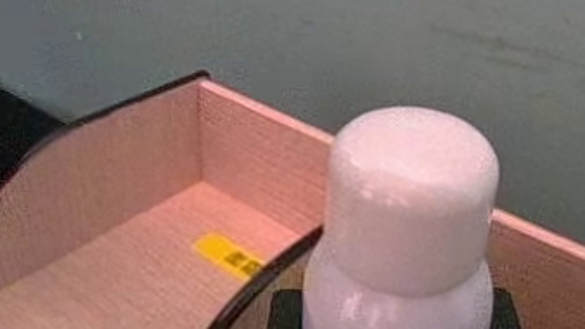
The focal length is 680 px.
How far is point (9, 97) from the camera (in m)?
0.560
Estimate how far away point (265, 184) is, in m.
0.303
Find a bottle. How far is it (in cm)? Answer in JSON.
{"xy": [395, 290], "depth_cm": 12.7}
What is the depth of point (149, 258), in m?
0.282
